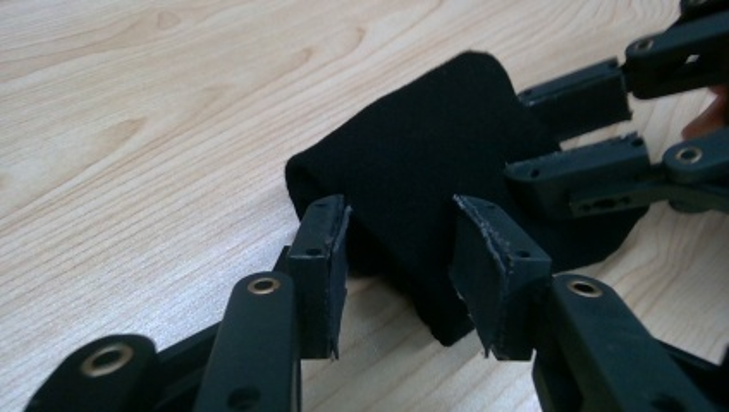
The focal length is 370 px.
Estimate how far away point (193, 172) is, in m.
0.141
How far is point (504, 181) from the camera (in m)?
0.124
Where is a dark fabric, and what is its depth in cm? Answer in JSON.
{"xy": [427, 146], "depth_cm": 11.6}
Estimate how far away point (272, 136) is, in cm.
15.4
